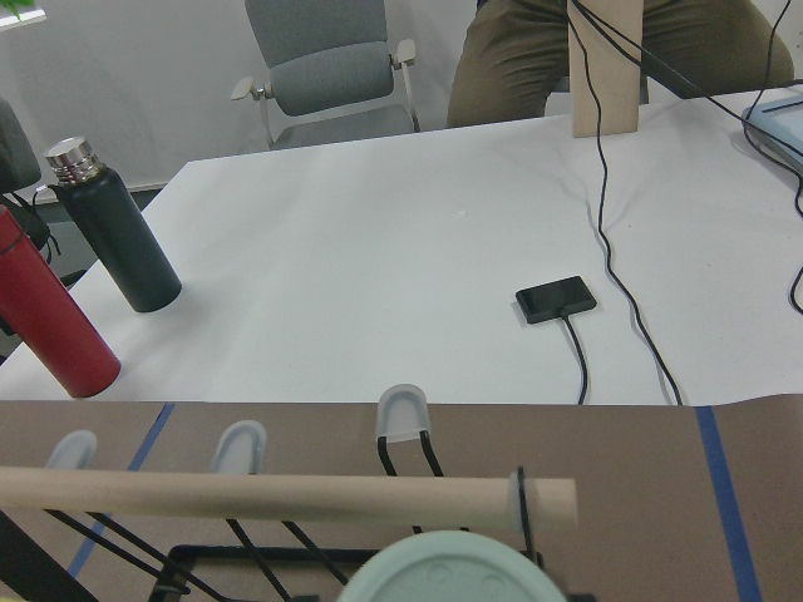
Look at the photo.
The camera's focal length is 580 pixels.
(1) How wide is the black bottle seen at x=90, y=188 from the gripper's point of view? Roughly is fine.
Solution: around 3 inches
